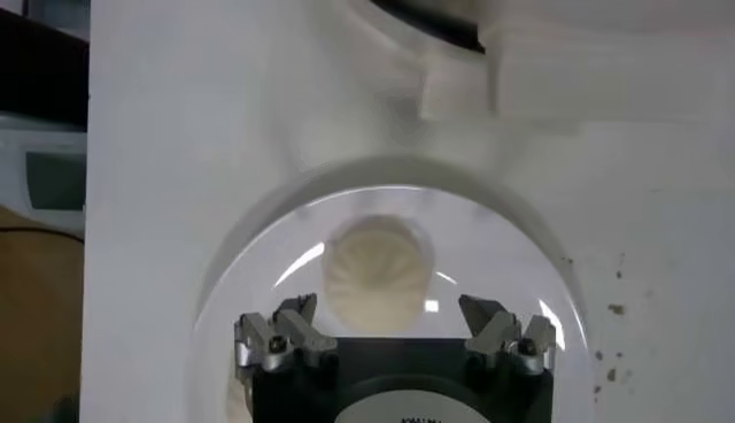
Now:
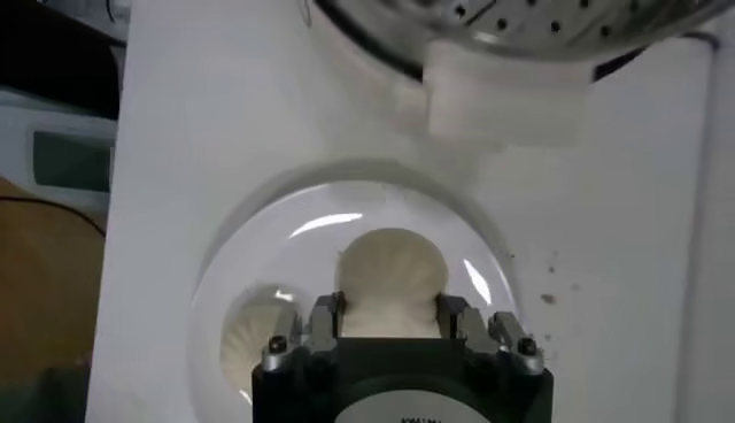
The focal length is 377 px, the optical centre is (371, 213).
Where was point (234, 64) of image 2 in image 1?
[221, 56]
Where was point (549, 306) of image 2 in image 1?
[619, 318]
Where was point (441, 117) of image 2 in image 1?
[518, 89]
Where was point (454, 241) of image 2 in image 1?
[501, 250]
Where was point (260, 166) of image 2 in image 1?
[260, 175]
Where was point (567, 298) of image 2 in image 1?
[640, 308]
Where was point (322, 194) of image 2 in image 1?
[337, 205]
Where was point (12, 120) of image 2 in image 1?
[2, 142]
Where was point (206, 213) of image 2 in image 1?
[200, 236]
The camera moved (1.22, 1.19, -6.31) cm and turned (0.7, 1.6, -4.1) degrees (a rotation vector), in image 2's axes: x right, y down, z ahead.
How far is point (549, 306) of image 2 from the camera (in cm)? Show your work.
In image 1: (619, 318)
Lens distortion: small
With the camera's turn undone = (619, 318) rotated by (-0.7, -1.6, 4.1) degrees = (597, 338)
Disparity in x = 597 − 549 = 48 px
Pixels from centre = 597 − 371 = 226 px
Depth = (focal length × move right − pixels from centre × move ahead) / disparity = (377 × 1.22 − 226 × (-6.31)) / 48 = (459.94 − (-1426.06)) / 48 = 1886 / 48 = 39.3 cm
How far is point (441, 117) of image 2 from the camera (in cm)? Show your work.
In image 1: (518, 89)
Lens distortion: small
With the camera's turn undone = (518, 89) rotated by (-0.7, -1.6, 4.1) degrees = (514, 106)
Disparity in x = 514 − 441 = 73 px
Pixels from centre = 514 − 371 = 143 px
Depth = (focal length × move right − pixels from centre × move ahead) / disparity = (377 × 1.22 − 143 × (-6.31)) / 73 = (459.94 − (-902.33)) / 73 = 1362.27 / 73 = 18.7 cm
